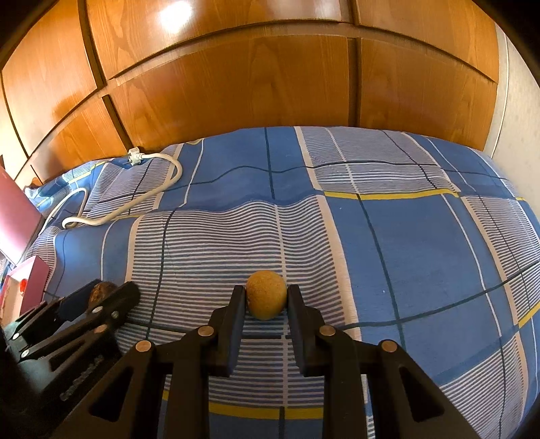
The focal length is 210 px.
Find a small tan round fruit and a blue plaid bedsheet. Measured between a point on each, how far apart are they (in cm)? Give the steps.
Small tan round fruit: pixel (266, 299), depth ≈ 10.8 cm
Blue plaid bedsheet: pixel (422, 243), depth ≈ 12.6 cm
Gap in the image plane ≈ 12.3 cm
Depth gap = 12.6 − 10.8 = 1.8 cm
Total distance = √(gap in the image plane² + depth gap²) = √(12.3² + 1.8²) = 12.4 cm
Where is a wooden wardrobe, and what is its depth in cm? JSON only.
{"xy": [270, 88], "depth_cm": 23.7}
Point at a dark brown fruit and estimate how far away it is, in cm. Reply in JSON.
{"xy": [101, 291], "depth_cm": 11.9}
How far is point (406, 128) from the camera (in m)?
0.259
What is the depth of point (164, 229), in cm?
16.5
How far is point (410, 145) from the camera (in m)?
0.211
